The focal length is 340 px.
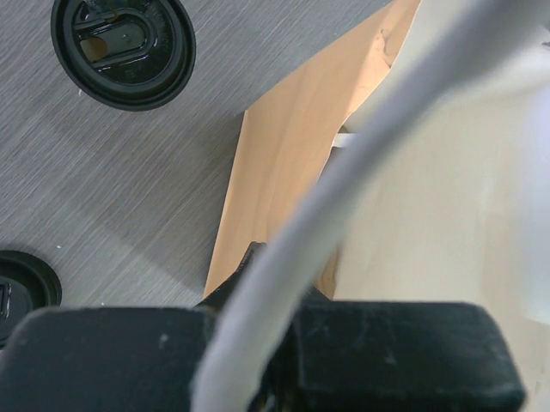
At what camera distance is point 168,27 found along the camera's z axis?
0.22 metres

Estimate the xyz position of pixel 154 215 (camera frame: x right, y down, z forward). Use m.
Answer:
(-0.126, 0.008, 0.349)

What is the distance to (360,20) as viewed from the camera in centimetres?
37.6

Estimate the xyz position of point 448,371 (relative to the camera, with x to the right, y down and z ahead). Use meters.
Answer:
(0.016, 0.015, 0.030)

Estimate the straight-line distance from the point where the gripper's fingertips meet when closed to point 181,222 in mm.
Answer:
230

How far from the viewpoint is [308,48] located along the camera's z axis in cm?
36.5

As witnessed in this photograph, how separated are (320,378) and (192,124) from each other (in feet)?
1.12

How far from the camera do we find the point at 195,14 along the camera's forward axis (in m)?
0.33

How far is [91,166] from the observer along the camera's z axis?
325mm

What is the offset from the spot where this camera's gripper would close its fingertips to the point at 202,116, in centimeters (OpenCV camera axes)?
(-7.2, -11.2, 19.7)

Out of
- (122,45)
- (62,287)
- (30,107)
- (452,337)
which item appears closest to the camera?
(452,337)

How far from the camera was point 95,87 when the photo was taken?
21.9 cm

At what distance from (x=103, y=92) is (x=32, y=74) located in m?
0.14

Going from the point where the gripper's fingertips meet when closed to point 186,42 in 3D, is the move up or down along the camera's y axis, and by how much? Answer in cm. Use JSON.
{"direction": "up", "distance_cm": 13.2}

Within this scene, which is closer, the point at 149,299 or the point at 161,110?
the point at 161,110

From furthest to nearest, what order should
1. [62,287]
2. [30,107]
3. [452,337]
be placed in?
[62,287] → [30,107] → [452,337]

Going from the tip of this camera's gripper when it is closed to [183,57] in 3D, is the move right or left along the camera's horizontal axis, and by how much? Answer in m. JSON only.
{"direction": "left", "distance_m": 0.059}

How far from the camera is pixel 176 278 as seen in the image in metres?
0.37

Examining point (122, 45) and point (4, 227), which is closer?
point (122, 45)

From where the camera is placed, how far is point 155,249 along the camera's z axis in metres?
0.35

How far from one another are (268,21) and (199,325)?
1.238 ft

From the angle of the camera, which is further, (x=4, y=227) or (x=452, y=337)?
(x=4, y=227)

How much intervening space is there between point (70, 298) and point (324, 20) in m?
0.40

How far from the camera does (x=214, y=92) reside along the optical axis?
0.35 metres

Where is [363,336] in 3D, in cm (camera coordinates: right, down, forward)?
(0.8, 1.2, 3.2)

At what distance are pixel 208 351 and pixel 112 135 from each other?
1.118 ft

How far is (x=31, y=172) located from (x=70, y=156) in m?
0.04
